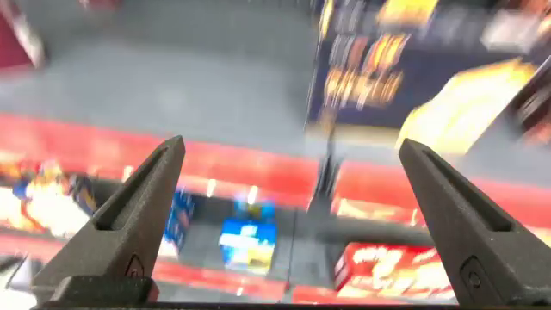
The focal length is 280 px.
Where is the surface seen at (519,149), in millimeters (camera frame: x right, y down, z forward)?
(233, -5, 264)

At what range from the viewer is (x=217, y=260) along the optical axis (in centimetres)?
59.6

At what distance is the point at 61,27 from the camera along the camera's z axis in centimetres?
37.3

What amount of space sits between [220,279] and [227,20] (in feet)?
1.609

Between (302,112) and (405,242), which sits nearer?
(302,112)

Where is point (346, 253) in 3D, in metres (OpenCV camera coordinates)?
(0.133, 0.184, 0.518)

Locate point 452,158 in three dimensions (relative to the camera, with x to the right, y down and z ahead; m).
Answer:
(0.162, 0.004, 0.254)

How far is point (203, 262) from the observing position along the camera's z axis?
1.943 feet

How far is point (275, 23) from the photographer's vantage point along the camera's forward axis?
0.390 metres

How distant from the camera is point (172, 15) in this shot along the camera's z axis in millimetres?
394

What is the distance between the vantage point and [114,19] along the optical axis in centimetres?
38.7

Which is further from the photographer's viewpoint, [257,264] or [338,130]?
[257,264]

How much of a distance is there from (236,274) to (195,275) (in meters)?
0.086

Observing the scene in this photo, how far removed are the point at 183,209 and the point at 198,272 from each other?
134 mm

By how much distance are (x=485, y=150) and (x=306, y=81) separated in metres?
0.188

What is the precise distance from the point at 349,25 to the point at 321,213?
0.535 meters

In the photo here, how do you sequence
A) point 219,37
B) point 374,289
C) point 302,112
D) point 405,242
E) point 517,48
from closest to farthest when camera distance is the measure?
point 517,48, point 302,112, point 219,37, point 374,289, point 405,242

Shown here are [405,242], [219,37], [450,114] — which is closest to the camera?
[450,114]

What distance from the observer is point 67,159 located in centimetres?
27.7

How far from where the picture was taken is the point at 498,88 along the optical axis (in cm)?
21.2

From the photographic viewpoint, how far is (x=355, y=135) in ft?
0.874

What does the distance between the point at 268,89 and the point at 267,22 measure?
0.142 m

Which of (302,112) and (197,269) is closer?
(302,112)
